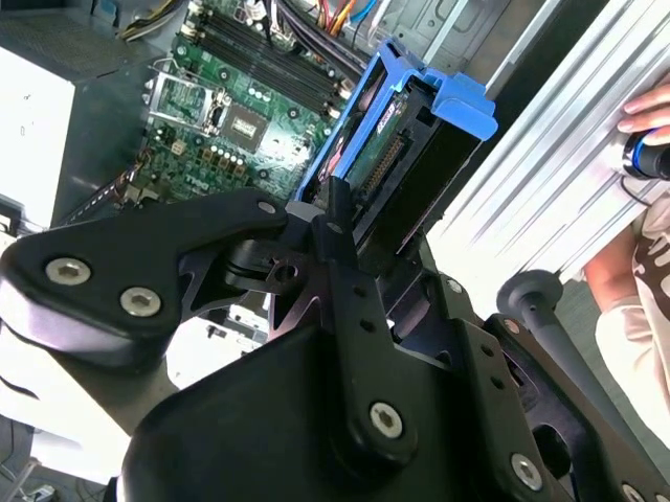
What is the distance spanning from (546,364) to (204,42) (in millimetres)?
390

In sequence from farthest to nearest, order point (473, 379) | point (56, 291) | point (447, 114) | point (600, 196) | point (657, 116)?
point (600, 196)
point (657, 116)
point (447, 114)
point (473, 379)
point (56, 291)

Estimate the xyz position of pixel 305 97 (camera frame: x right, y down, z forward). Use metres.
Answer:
(-0.028, -0.146, 0.401)

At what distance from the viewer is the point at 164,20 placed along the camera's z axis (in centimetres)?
37.2

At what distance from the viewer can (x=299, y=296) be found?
10.4 centimetres

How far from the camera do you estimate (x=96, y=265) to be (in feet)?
0.229

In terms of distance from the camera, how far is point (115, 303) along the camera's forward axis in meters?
0.065

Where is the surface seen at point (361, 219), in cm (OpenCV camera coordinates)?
(0.9, -1.0, 13.8)

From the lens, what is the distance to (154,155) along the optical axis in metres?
0.446

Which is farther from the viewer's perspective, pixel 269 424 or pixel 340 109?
pixel 340 109

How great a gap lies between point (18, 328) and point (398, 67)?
0.445ft

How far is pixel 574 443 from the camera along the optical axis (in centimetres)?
9.2

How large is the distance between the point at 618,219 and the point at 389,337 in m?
0.504

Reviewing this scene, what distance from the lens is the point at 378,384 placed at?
70mm

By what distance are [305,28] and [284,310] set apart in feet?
0.903

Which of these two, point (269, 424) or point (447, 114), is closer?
point (269, 424)

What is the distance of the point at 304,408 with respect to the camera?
6.8 cm

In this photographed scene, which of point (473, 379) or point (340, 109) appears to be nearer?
point (473, 379)

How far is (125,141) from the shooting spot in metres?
0.400

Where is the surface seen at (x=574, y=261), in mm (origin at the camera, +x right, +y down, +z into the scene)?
(297, 17, 508)

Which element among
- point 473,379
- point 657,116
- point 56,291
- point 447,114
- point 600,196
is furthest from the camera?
point 600,196

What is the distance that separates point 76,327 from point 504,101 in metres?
0.254

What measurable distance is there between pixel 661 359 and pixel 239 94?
0.609 meters
